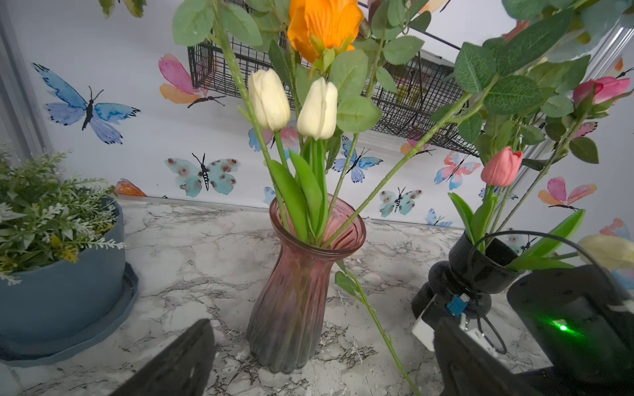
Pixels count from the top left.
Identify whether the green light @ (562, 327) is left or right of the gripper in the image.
For the green light @ (562, 327), it's right.

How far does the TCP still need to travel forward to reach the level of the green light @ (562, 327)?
1.5 inches from the fingertips.

